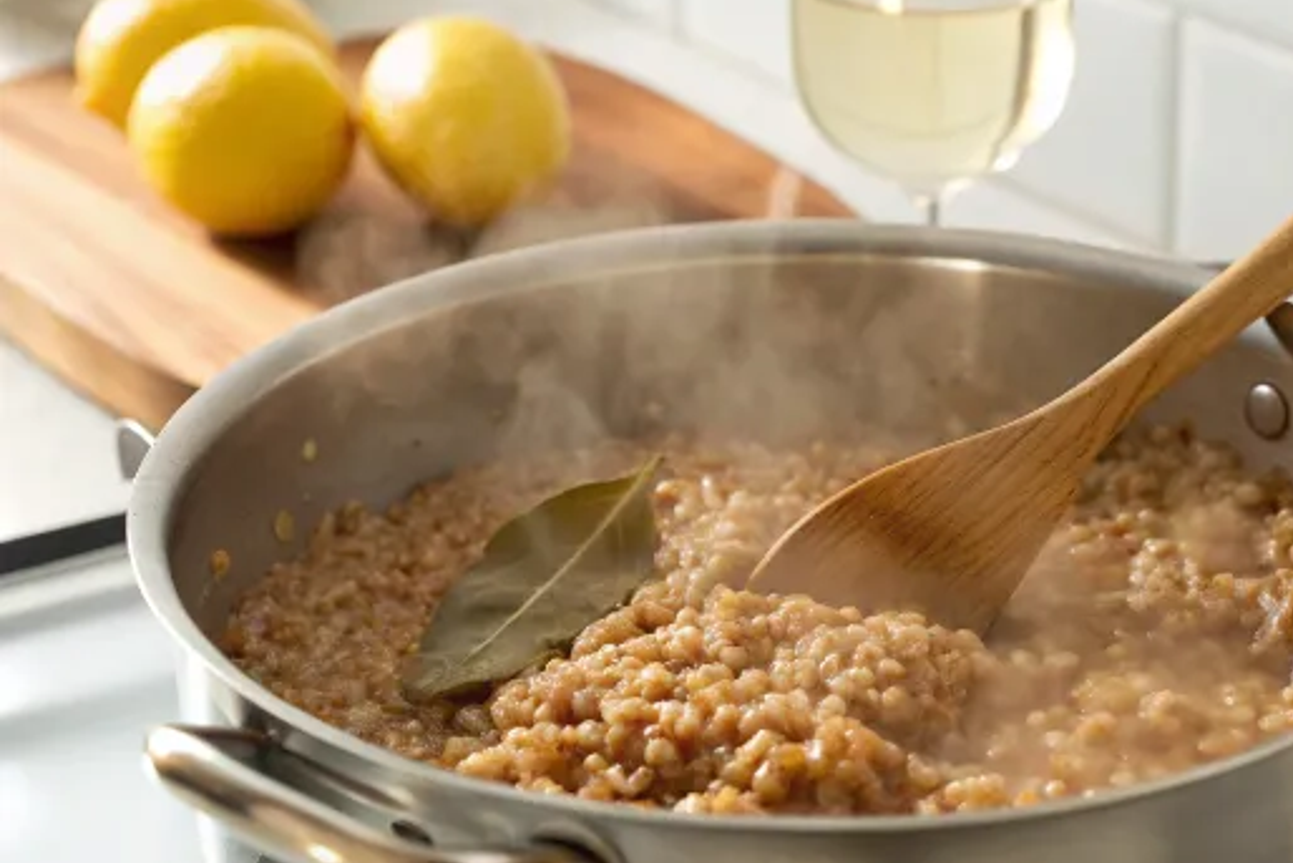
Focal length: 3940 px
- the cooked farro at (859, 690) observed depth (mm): 761
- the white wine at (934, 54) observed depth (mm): 936
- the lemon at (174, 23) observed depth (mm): 1109
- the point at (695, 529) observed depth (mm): 865
